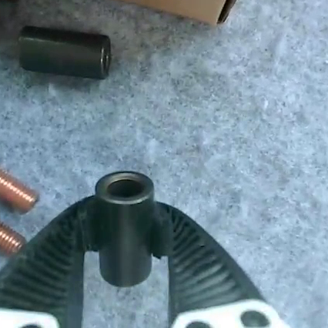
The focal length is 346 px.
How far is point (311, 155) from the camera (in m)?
0.149
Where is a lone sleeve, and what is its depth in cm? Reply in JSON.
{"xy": [64, 52], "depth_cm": 13.8}
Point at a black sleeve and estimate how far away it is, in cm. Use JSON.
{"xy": [123, 239], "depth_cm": 10.8}
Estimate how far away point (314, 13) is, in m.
0.156
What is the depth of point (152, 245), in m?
0.114
